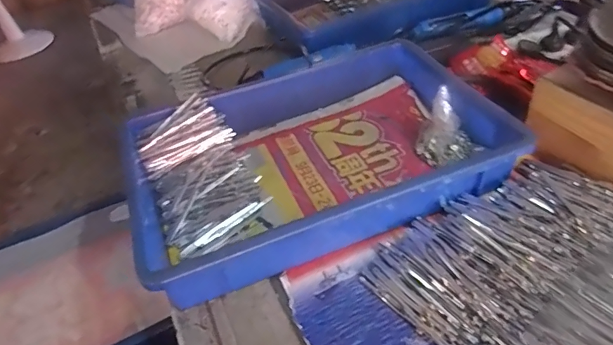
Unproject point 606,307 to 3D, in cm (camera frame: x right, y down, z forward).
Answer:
(25.9, 11.6, 37.7)

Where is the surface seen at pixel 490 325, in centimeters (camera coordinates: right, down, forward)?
(16.6, 13.8, 39.5)

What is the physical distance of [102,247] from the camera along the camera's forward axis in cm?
72.5

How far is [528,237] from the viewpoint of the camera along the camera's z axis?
42.5cm

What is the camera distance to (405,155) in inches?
22.85

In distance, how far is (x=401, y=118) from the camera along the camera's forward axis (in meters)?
0.645

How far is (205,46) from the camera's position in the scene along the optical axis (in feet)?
3.286

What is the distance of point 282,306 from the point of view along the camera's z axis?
0.438 metres

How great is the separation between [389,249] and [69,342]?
1.579ft

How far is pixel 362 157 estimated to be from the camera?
0.587 metres

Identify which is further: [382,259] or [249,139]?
[249,139]

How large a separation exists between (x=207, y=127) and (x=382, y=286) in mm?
291

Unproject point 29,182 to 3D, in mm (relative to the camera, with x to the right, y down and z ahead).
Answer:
(-1127, 43, 1778)

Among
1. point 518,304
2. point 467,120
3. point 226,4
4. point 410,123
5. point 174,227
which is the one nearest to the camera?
point 518,304

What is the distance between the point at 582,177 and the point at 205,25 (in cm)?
73.8

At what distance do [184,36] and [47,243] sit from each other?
0.532 metres

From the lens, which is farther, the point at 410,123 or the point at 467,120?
the point at 410,123

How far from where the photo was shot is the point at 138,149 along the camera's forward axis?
0.547 m

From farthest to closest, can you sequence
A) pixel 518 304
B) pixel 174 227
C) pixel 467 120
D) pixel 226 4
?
pixel 226 4 → pixel 467 120 → pixel 174 227 → pixel 518 304

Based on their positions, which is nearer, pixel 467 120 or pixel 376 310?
pixel 376 310

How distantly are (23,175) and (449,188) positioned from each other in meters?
1.822

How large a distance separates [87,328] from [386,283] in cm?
46.0

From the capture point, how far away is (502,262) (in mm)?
404
